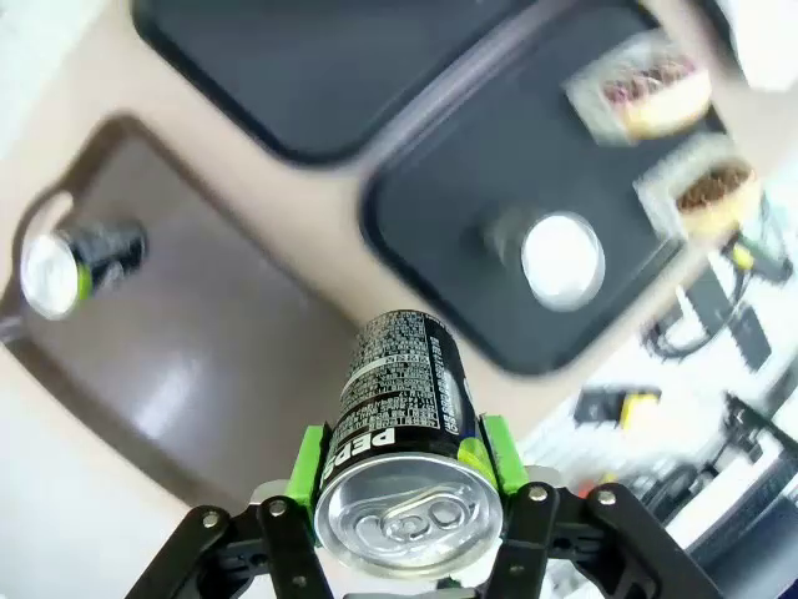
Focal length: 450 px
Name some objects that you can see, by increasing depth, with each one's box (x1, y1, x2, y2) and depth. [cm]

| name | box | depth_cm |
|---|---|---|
| wrapped donut | [565, 30, 711, 145] | 26.1 |
| wrapped donut | [635, 134, 763, 238] | 29.9 |
| black plastic tray | [133, 0, 530, 163] | 31.3 |
| black plastic tray | [362, 0, 722, 374] | 34.5 |
| brown plastic tray | [0, 119, 354, 510] | 38.7 |
| black electronic device | [726, 394, 798, 465] | 50.2 |
| black electronic device | [722, 225, 794, 286] | 53.3 |
| black electronic device | [686, 266, 734, 336] | 58.2 |
| black cable | [643, 267, 752, 361] | 59.0 |
| black electronic device | [729, 306, 772, 372] | 61.2 |
| black electronic device | [574, 386, 662, 426] | 61.3 |
| black cable | [641, 463, 699, 520] | 68.0 |

